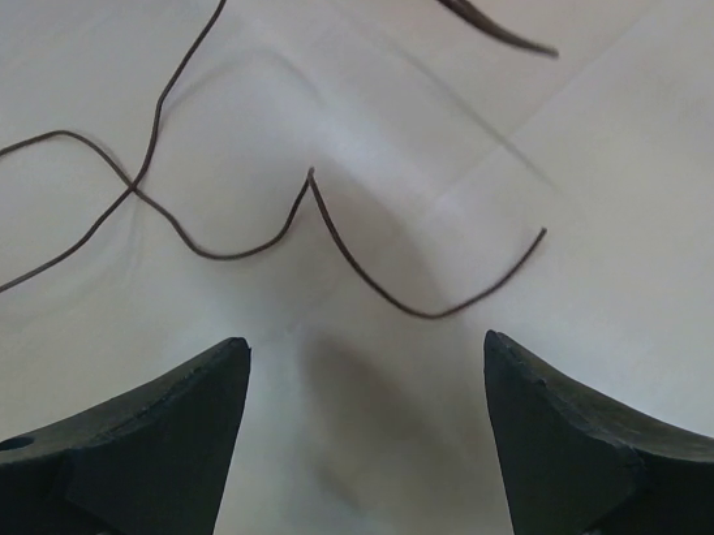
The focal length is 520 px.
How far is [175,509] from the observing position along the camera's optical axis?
0.316ft

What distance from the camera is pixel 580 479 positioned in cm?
7.4

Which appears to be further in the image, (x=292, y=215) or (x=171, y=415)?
(x=292, y=215)

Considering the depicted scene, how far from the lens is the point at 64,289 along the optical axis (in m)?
0.198

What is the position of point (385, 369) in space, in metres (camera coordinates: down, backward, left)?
(0.035, -0.175, -0.010)

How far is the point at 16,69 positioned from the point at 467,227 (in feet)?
0.636

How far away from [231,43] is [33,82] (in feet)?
0.275

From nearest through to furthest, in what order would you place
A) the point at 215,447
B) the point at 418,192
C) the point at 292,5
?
the point at 215,447 → the point at 418,192 → the point at 292,5

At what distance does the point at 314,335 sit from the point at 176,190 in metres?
0.077

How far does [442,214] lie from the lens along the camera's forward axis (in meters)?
0.180

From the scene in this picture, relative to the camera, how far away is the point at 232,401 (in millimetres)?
132

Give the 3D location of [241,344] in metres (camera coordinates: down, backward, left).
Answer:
(0.021, -0.141, 0.031)

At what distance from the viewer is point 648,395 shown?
16.0cm

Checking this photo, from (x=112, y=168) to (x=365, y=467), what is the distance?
147 mm

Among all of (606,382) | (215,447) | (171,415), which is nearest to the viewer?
(171,415)

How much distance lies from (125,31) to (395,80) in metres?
0.113

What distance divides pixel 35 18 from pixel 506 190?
0.205 m

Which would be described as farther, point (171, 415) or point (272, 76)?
point (272, 76)

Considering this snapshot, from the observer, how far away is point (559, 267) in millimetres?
171

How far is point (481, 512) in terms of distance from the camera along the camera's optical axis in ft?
0.532

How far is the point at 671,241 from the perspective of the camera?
0.166m

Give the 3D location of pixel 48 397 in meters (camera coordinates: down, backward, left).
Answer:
(0.048, -0.192, 0.113)

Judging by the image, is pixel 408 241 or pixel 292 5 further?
pixel 292 5
